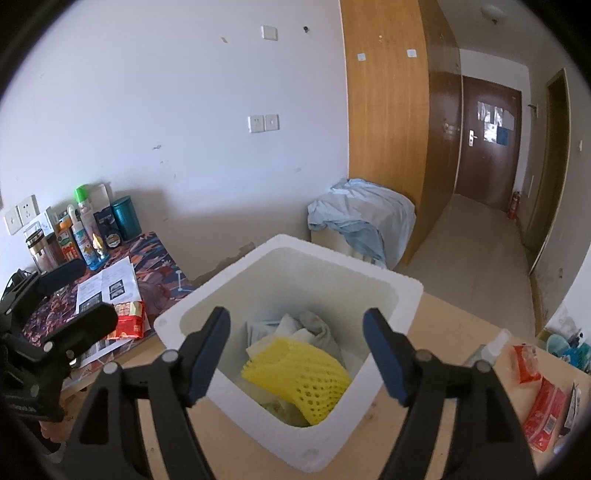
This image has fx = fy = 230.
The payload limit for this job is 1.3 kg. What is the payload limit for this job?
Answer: The payload limit is 1.3 kg.
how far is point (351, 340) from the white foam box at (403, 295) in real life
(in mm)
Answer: 101 mm.
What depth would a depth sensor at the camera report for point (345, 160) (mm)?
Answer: 1534 mm.
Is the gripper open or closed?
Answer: Open
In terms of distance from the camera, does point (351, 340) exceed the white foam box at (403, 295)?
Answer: Yep.
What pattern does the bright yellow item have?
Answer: Rows of small holes
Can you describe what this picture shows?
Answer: A black gripper is held over a white tub with cloths and a yellow item inside, on a wooden table in a room with a hallway leading to a dark door.
